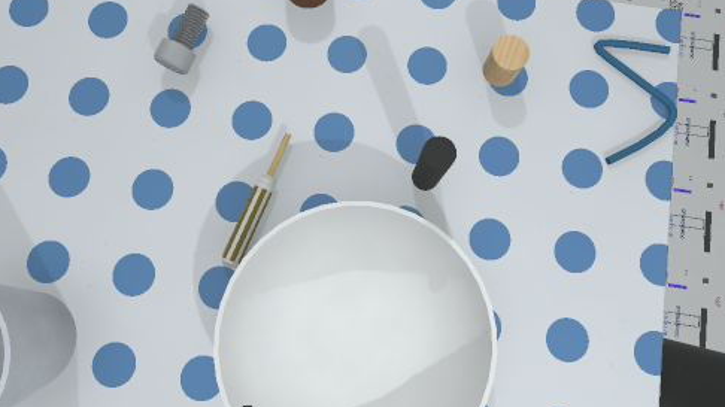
Say the depth of the bolt at pixel (x=182, y=40). I need it in centimetres. Digits only.
36.6
What is the depth value of the screwdriver at pixel (x=252, y=212)? I need it in centimetres. Digits only.
35.6
How far does the bowl at pixel (x=355, y=333) lie from the point of view of this shot? I need it in centimetres. Digits only.
35.4
Out of the cylinder at pixel (x=433, y=163) and pixel (x=527, y=219), which is closer in?
cylinder at pixel (x=433, y=163)
Distance of pixel (x=591, y=35) from the lens? I need it in centimetres. Digits only.
37.9
Would you say pixel (x=328, y=318) sits under 70 cm away from the camera? (Y/N)
Y.
So how far away from us is pixel (x=658, y=11) in this picture? I need it in centimetres. Digits only.
38.0
How far away does pixel (x=205, y=97) sit from the point where this was shot? I need it in centimetres. Digits only.
38.0
